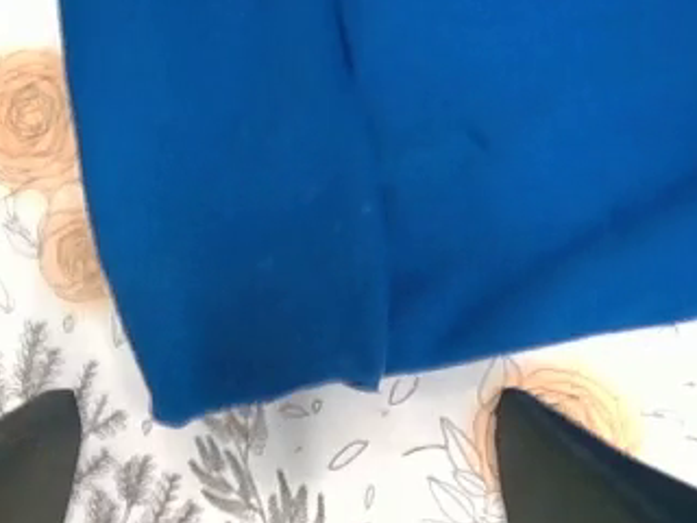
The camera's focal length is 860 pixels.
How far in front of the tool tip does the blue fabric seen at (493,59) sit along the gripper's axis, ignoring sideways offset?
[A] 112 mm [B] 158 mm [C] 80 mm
A

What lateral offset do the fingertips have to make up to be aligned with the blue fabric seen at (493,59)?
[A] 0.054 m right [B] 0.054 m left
A

